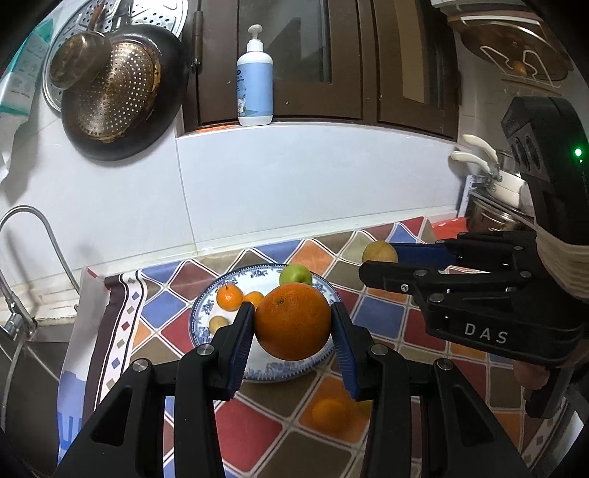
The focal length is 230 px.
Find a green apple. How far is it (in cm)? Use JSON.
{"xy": [295, 273], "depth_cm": 32.6}
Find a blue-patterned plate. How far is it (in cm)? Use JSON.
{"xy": [262, 367], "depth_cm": 23.1}
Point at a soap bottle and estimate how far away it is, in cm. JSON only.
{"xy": [254, 65], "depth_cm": 26.0}
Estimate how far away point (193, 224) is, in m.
0.361
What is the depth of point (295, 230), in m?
0.428
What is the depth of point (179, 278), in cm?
36.1
